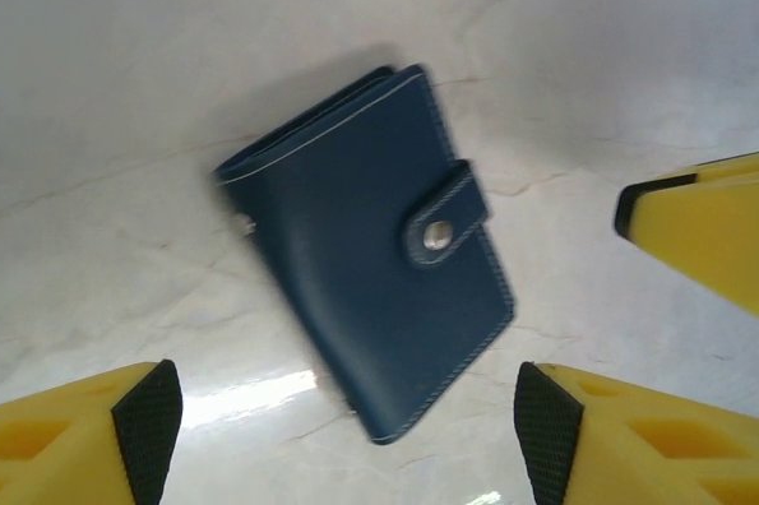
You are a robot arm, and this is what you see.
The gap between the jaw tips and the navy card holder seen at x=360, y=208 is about 0.068 m.
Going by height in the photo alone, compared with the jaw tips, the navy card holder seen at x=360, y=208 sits higher.
